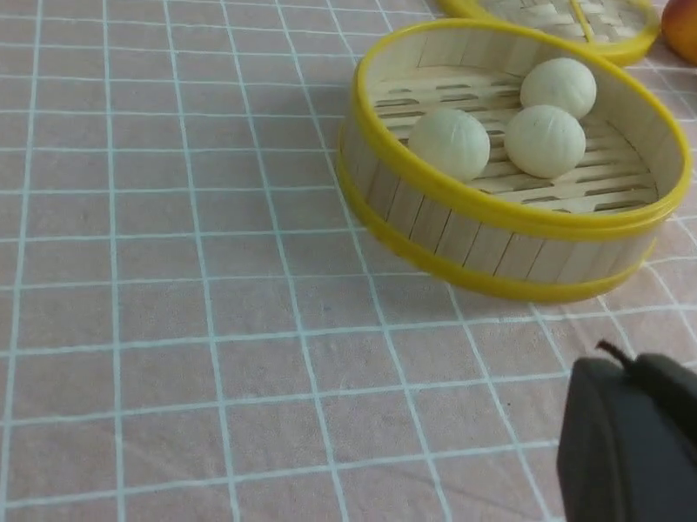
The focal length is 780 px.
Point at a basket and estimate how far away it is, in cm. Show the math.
Position in the image: (526, 237)
Edges: (352, 104), (664, 219)
Span in pixels = √((664 − 352)² + (219 − 104)²) = 333 px
Actual span ≈ 19.2 cm
Distance from the camera = focal length × actual span ÷ span in pixels = 780 × 19.2 ÷ 333 = 45.0 cm
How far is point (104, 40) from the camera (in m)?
0.59
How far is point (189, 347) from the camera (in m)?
0.40
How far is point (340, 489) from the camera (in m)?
0.36
